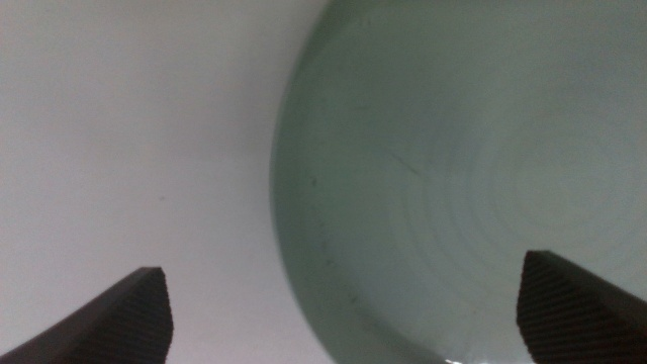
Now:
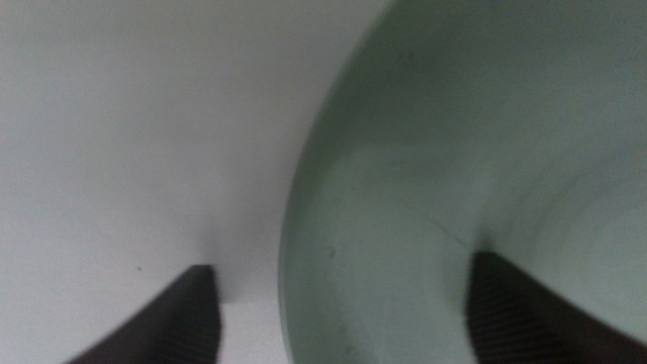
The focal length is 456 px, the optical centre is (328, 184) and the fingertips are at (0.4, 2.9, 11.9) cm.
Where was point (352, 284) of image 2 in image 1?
[331, 207]
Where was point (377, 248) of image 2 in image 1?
[350, 177]
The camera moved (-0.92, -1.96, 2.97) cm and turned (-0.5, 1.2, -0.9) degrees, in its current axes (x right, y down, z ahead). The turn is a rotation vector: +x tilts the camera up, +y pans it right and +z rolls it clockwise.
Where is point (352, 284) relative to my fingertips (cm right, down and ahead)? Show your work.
In image 1: (331, 207)
Lens distortion: small
Corrected for the turn = (331, 207) rotated by (0.5, -1.2, 0.9) degrees = (321, 203)
Disparity in y = 203 - 284 = -81 px
Pixels from centre = 203 - 184 = 19 px
Depth = (focal length * move down - pixels from centre * move ahead) / disparity = (456 * (-1.96) - 19 * 2.97) / (-81) = (-893.76 - 56.43) / (-81) = -950.19 / (-81) = 11.7 cm
Right of the camera = (x - centre x) * depth / focal length = (352 - 328) * 11.7 / 456 = 0.6 cm
Down from the camera = (y - centre y) * depth / focal length = (284 - 184) * 11.7 / 456 = 2.6 cm
Offset = (right, down, depth) - fingertips = (0.6, 2.6, 11.7) - (0.4, 2.9, 11.9) = (0.2, -0.3, -0.2) cm
Would closing now pinch that exact spot? yes
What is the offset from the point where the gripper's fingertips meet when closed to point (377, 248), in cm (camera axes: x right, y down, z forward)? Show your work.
In image 1: (350, 177)
Lens distortion: small
Corrected for the turn = (350, 177) rotated by (0.5, -1.2, 0.9) degrees = (341, 173)
Disparity in y = 173 - 248 = -75 px
Pixels from centre = 173 - 184 = -11 px
Depth = (focal length * move down - pixels from centre * move ahead) / disparity = (456 * (-1.96) - (-11) * 2.97) / (-75) = (-893.76 - (-32.67)) / (-75) = -861.09 / (-75) = 11.5 cm
Right of the camera = (x - centre x) * depth / focal length = (377 - 328) * 11.5 / 456 = 1.2 cm
Down from the camera = (y - centre y) * depth / focal length = (248 - 184) * 11.5 / 456 = 1.6 cm
Offset = (right, down, depth) - fingertips = (1.2, 1.6, 11.5) - (0.4, 2.9, 11.9) = (0.8, -1.3, -0.4) cm
Would closing now pinch that exact spot? maybe
